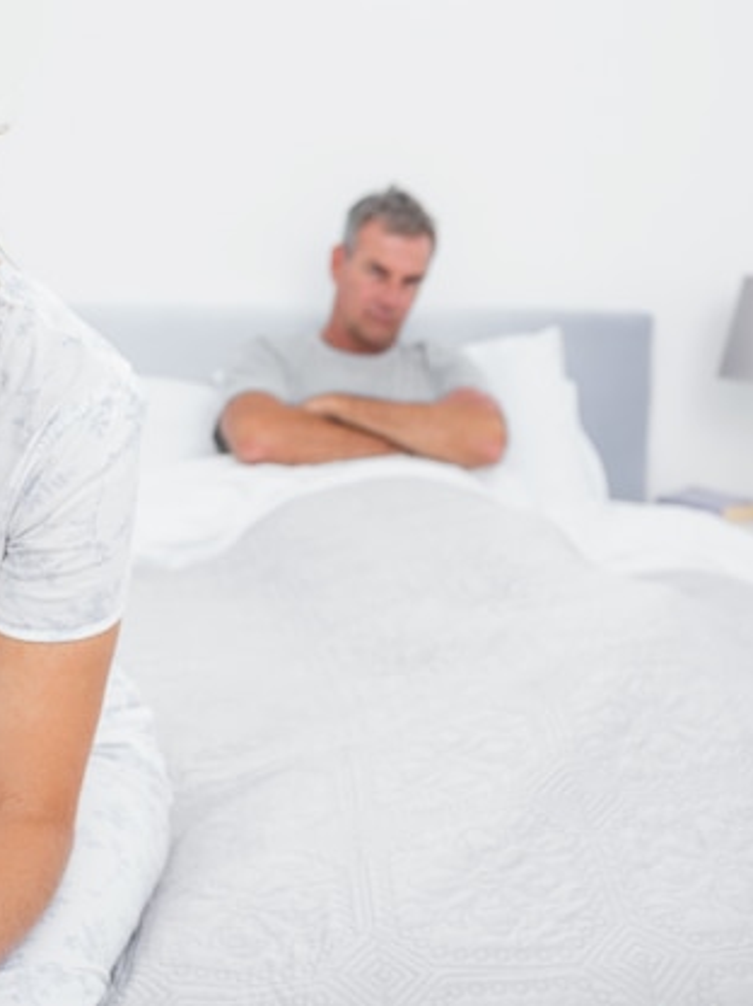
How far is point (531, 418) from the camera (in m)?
2.898
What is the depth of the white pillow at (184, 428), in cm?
278.5
